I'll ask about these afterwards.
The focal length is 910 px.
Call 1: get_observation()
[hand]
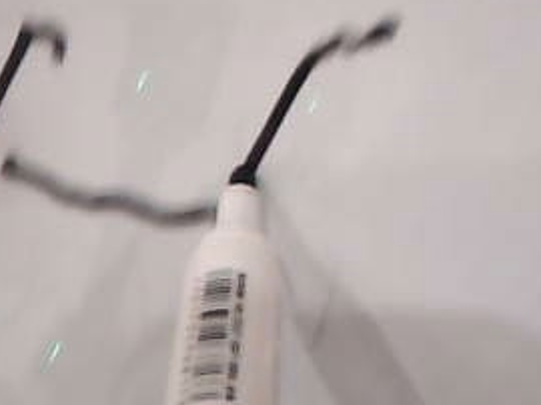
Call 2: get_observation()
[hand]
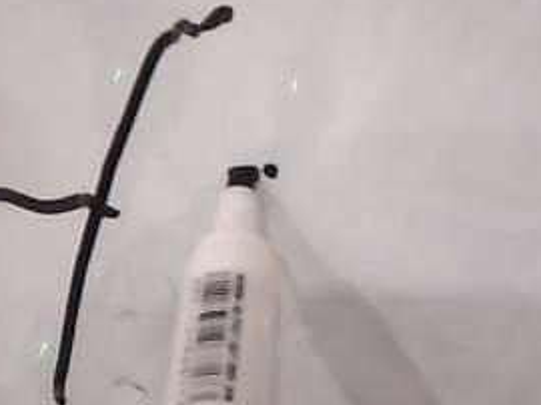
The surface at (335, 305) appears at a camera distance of 16 cm.
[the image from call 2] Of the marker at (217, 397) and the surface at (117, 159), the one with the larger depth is the surface at (117, 159).
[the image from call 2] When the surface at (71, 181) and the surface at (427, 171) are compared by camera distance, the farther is the surface at (71, 181).
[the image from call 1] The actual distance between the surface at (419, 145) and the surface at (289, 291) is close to 4 cm.
